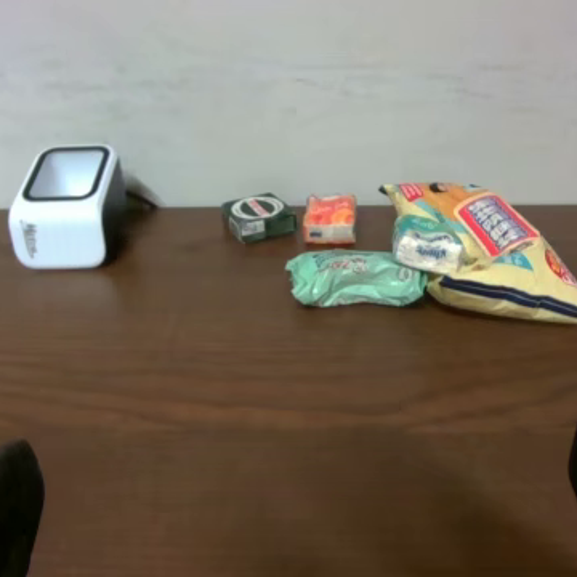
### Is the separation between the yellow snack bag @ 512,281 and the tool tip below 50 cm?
yes

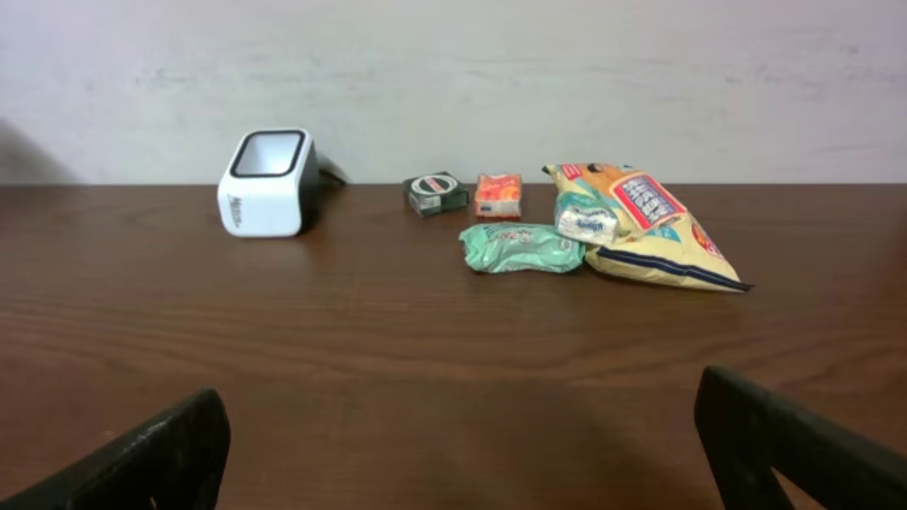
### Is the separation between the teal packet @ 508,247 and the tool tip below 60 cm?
yes

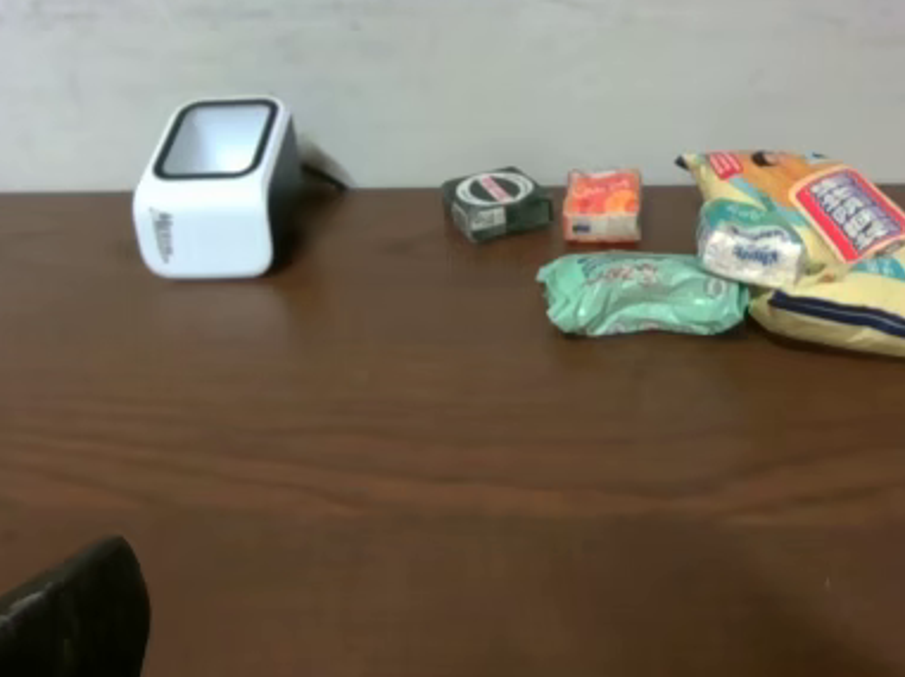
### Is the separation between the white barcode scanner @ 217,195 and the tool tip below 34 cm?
no

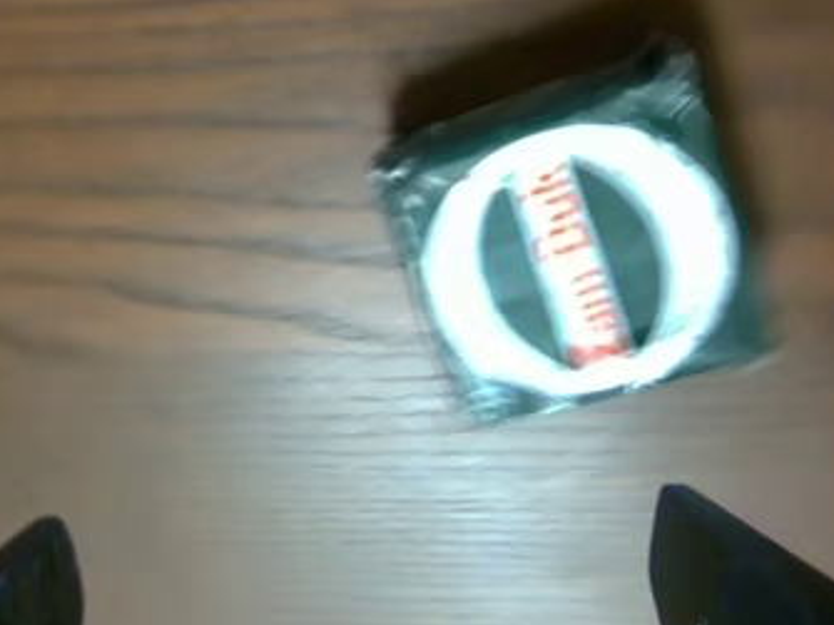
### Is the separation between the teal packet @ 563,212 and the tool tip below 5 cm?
no

